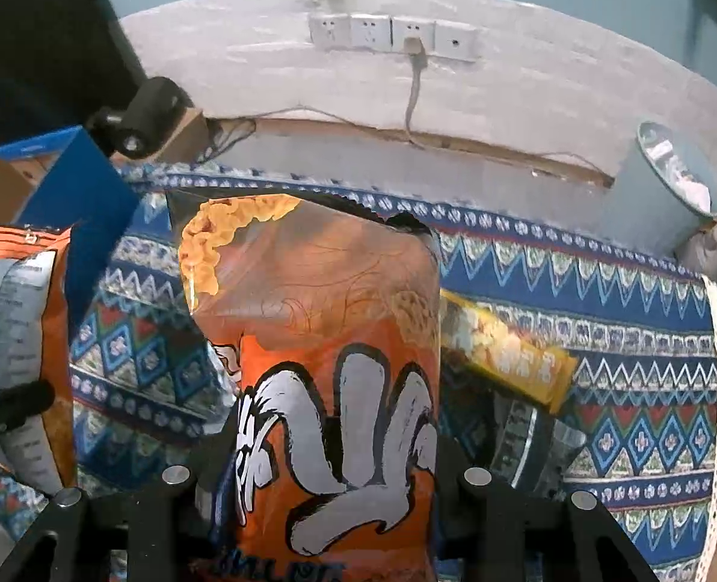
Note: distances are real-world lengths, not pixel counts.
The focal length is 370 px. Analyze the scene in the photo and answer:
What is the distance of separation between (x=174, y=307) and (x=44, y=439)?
0.16 meters

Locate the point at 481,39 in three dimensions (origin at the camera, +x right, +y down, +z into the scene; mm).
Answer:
(253, -497, 584)

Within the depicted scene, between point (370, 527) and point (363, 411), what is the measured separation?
26mm

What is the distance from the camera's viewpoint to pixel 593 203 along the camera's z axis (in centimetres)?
77.8

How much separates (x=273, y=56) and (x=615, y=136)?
31.75 inches

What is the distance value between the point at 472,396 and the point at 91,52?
1017mm

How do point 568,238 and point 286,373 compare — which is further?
point 568,238

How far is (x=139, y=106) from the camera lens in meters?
0.72

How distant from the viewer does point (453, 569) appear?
0.19 meters

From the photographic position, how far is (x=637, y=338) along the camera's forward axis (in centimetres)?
24.9

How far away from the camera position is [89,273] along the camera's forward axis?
0.28 meters

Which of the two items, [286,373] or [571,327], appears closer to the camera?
[286,373]

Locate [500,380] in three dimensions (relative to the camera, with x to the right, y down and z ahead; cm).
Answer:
(9.5, 5.8, 22.9)

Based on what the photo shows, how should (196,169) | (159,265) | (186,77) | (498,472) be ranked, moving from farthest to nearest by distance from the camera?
1. (186,77)
2. (196,169)
3. (159,265)
4. (498,472)

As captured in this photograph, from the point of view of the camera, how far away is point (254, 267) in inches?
3.83

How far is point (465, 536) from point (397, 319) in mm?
51

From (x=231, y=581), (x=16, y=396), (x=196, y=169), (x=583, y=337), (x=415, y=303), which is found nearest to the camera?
(x=231, y=581)

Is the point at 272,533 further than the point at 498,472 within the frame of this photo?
No

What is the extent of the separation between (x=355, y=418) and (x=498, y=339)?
0.19 meters

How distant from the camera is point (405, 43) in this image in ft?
2.09

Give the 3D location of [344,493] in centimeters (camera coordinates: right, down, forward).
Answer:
(-0.2, 4.1, 6.8)

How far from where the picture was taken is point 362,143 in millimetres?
875

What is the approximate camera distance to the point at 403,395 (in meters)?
0.08
